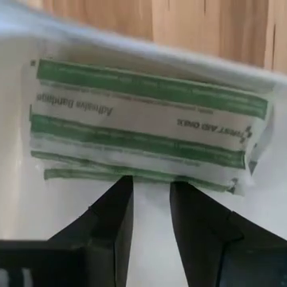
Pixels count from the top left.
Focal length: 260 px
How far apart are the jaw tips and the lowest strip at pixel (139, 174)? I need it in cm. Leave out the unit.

1.2

